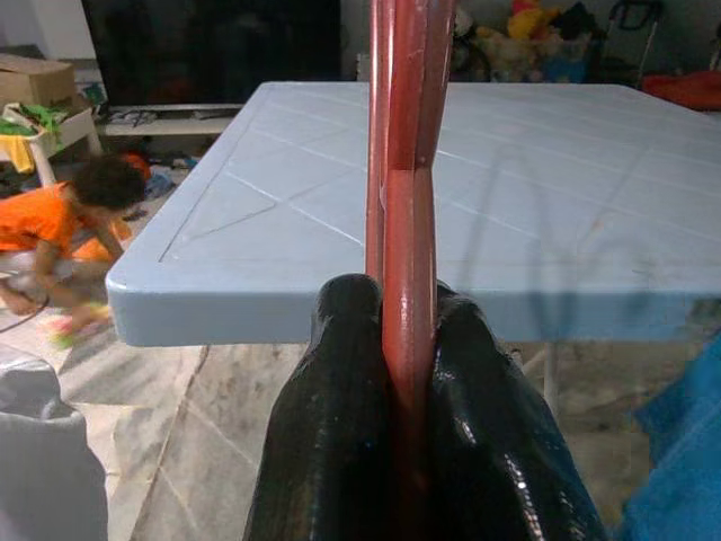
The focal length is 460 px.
Query: In terms of distance from the camera, does pixel 192,336 exceed pixel 250,156? Write 1 for yes and 0 for no.
Result: 0
Query: how far apart pixel 250,156 and pixel 306,98
Result: 34.4 centimeters
Query: Estimate the distance that separates pixel 76,353 and pixel 54,496.
Result: 110.5 centimeters
Query: Estimate the distance from the camera to pixel 306,98.
Result: 80.4 centimeters
Query: Give the depth of pixel 303,201 relative to the camera.
Result: 40.2 centimeters
Query: Out of pixel 76,353 and pixel 348,233, which is closer in?
Result: pixel 348,233
Query: What is the depth value of pixel 54,496?
Result: 36.0 centimeters
